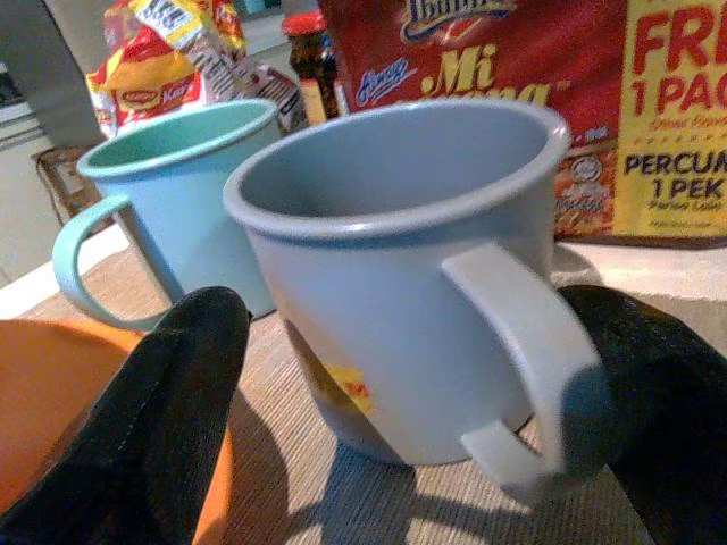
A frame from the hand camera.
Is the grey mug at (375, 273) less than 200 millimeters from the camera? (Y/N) Y
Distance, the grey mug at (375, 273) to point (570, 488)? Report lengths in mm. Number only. 49
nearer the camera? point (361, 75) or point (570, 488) point (570, 488)
